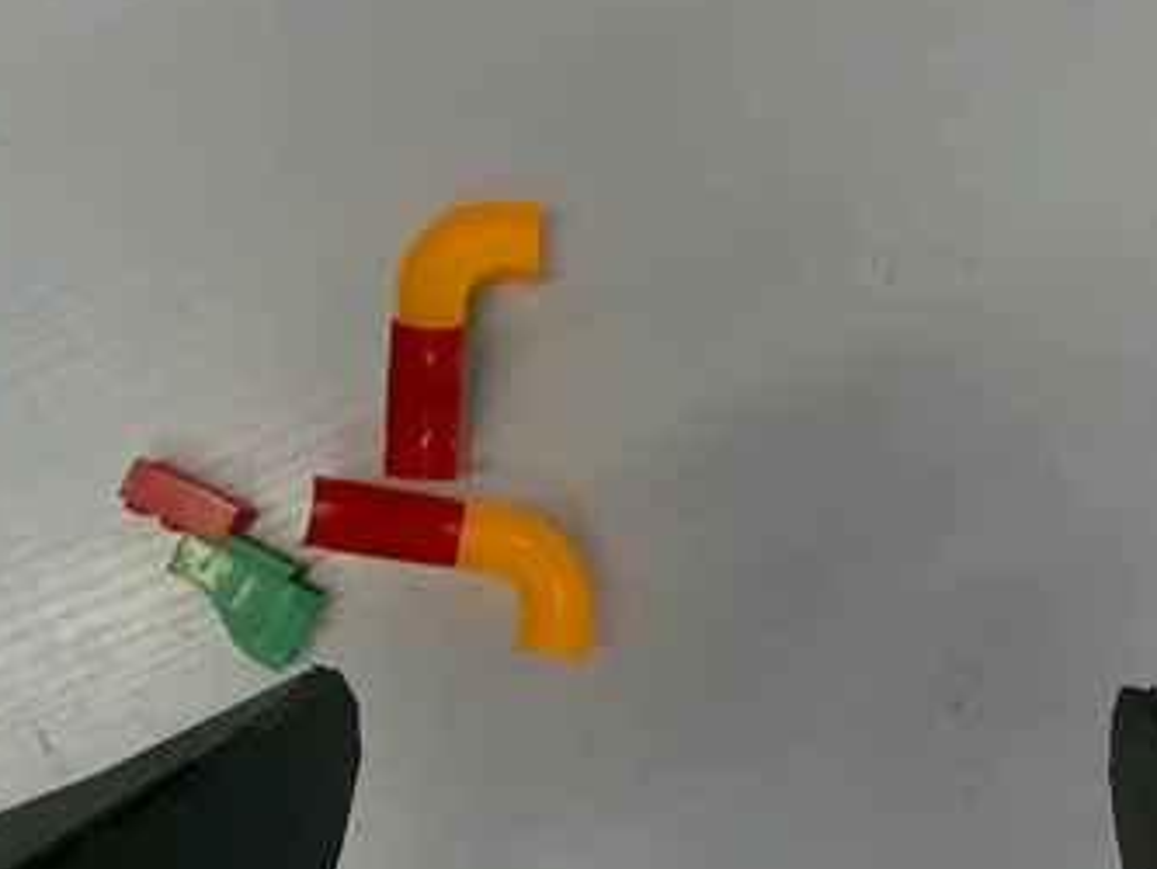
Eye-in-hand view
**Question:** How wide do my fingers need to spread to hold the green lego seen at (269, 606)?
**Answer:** About 1.8 cm

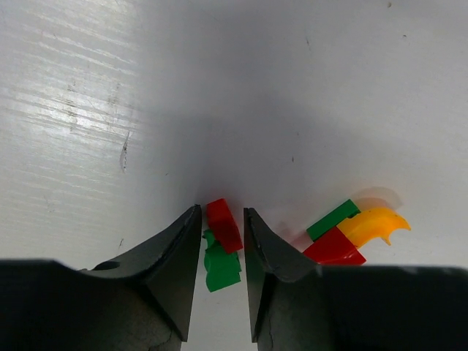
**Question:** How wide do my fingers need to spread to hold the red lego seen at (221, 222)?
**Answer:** About 1.2 cm

